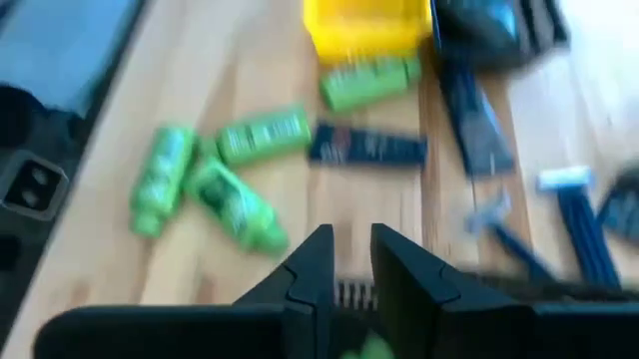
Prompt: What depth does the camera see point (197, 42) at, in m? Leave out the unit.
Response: 0.359

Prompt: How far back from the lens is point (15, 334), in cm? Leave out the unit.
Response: 24.5

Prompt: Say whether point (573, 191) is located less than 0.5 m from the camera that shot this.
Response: yes

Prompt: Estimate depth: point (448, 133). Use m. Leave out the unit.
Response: 0.300

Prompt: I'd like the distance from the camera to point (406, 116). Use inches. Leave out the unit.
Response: 12.2

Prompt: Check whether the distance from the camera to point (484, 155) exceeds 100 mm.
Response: yes

